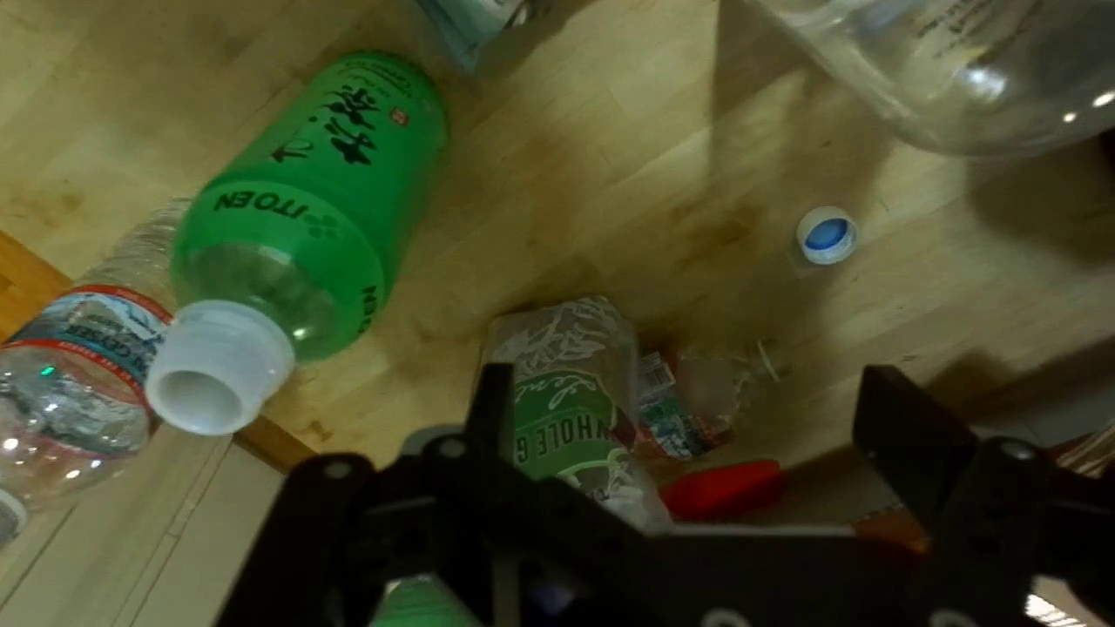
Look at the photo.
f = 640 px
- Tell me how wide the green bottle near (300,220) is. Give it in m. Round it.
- 0.06 m
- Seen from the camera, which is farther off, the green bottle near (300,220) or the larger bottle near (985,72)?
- the green bottle
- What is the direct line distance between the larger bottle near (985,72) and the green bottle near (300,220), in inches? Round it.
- 7 in
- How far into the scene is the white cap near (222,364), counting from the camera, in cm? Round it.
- 16 cm
